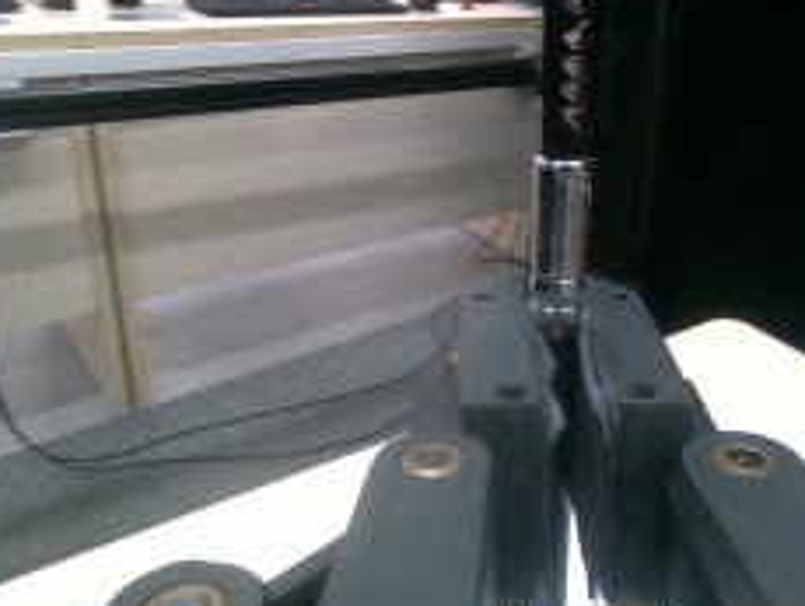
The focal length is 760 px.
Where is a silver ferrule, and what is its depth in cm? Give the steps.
Pixel: (561, 176)
Edges: (555, 334), (562, 163)
Apparent span = √((562 − 555)² + (334 − 163)²) = 171 px
Real span ≈ 2.1 cm
Depth = focal length × real span / apparent span = 760 × 2.1 / 171 = 9.3 cm
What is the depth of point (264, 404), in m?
1.575
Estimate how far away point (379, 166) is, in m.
1.620
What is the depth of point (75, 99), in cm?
83.4
